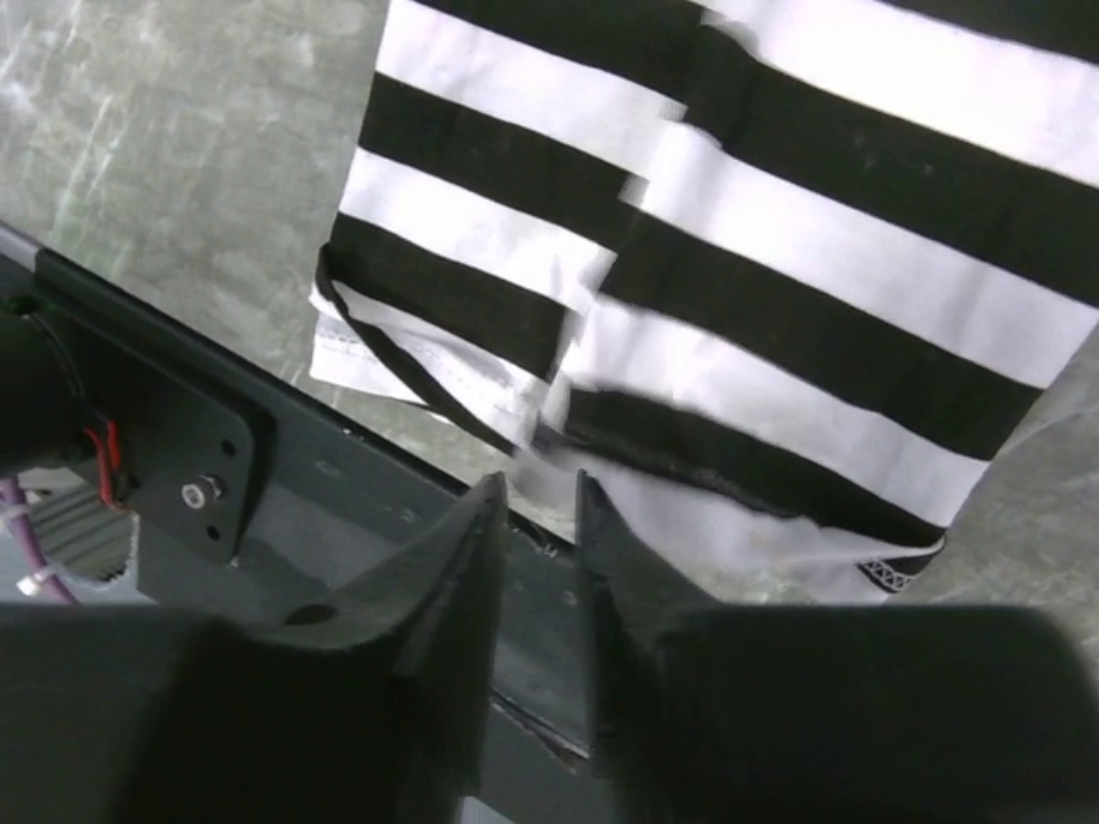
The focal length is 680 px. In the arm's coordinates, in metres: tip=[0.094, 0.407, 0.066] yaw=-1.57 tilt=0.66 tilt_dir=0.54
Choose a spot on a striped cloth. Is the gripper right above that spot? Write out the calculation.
Striped cloth: pixel (783, 236)
Spot straight below the gripper: (599, 432)
Offset right in the image ≈ 0.043 m
Offset up in the image ≈ 0.053 m
Image right, in the arm's axes = (cos(yaw), sin(yaw)) = (cos(-1.57), sin(-1.57)) = (0.001, -1.000)
Image up, in the arm's axes = (-sin(yaw), cos(yaw)) = (1.000, 0.001)
Move = offset right × image right + offset up × image up = 0.043 × (0.001, -1.000) + 0.053 × (1.000, 0.001) = (0.053, -0.043) m
Goal = tip + move = (0.094, 0.407) + (0.053, -0.043) = (0.147, 0.364) m
Length of the move = √(0.053² + (-0.043)²) = 0.068 m
Lined up (within 0.02 m)? 0.068 ≥ 0.02, so no
